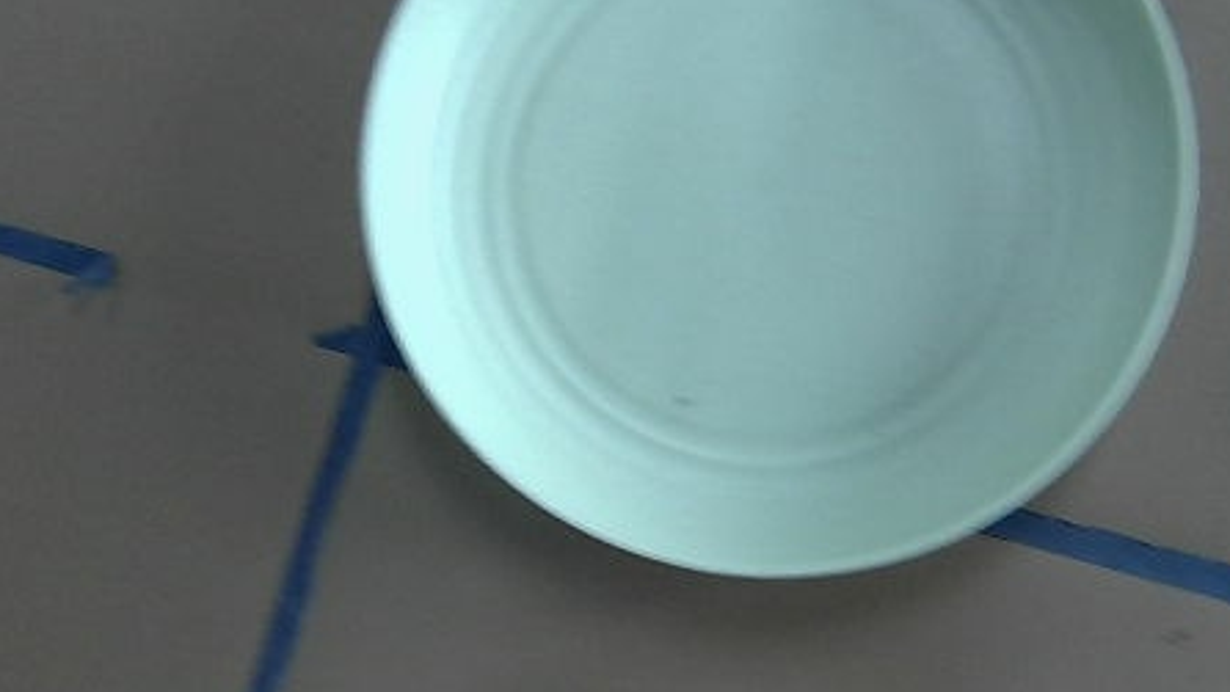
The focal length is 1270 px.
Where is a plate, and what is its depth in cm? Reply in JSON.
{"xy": [781, 144], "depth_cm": 37.7}
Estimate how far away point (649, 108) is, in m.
0.384
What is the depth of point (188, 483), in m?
0.394
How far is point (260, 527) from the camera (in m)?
0.388
